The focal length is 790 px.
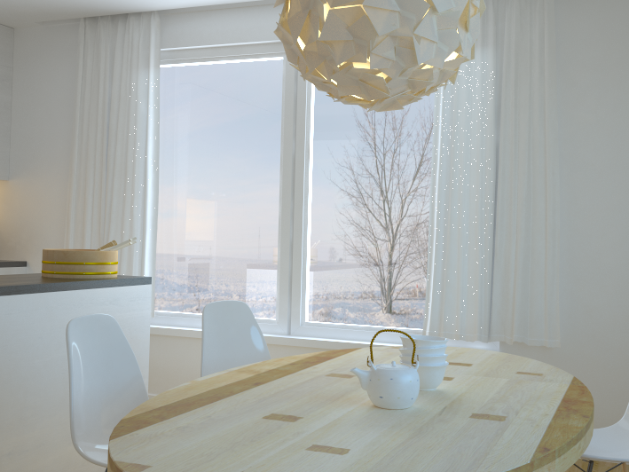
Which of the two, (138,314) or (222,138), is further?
(222,138)

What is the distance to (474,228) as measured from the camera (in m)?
4.49

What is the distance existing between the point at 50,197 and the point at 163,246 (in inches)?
39.1

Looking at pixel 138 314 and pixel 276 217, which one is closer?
pixel 138 314

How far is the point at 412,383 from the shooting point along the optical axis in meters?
2.12

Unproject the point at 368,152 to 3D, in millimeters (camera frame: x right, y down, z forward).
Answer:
(342, -530, 4948)

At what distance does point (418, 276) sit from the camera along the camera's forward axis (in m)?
4.81

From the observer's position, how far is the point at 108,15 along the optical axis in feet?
18.2

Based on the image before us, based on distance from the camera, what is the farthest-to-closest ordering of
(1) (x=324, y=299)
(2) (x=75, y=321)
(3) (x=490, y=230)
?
(1) (x=324, y=299)
(3) (x=490, y=230)
(2) (x=75, y=321)

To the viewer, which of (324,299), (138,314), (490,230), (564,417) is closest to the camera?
(564,417)

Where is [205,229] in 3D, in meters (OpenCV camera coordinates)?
(-0.75, -0.05, 5.40)

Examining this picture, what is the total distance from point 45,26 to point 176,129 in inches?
53.2

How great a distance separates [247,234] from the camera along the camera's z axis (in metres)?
5.27

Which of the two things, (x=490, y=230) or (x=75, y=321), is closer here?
(x=75, y=321)

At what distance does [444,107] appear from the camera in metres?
4.60

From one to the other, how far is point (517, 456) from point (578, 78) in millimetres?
3186

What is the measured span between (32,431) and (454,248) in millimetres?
2435

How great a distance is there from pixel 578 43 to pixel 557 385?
2.51 m

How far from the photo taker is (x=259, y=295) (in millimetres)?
5235

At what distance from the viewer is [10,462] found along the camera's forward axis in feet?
10.9

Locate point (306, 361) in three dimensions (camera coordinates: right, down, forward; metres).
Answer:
(-0.03, 0.46, 2.91)

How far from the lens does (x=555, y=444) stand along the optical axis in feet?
5.88

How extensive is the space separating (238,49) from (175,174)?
972 millimetres
